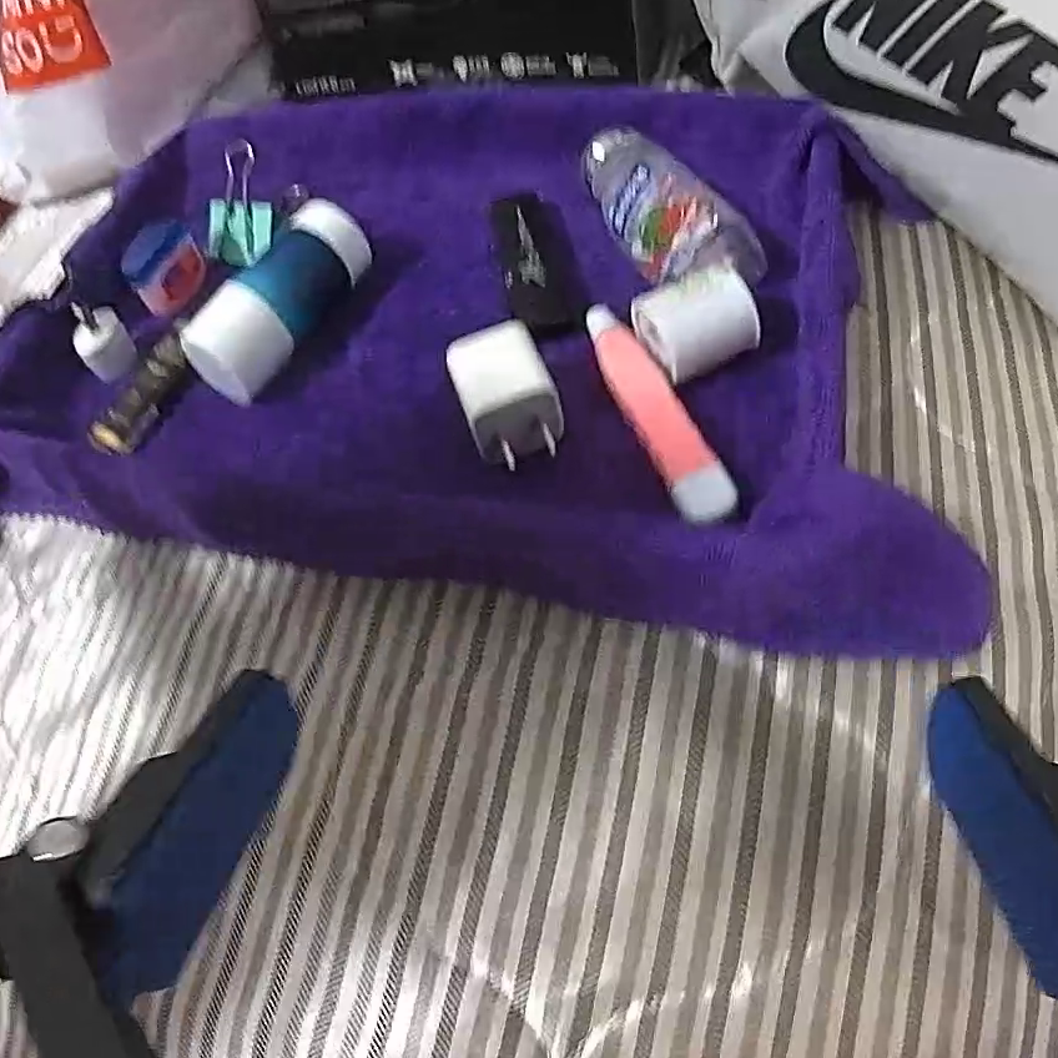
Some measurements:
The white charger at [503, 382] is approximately 2.6 cm in width.
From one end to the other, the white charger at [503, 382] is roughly 4.0 cm.
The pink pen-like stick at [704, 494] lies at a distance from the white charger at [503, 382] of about 6.6 cm.
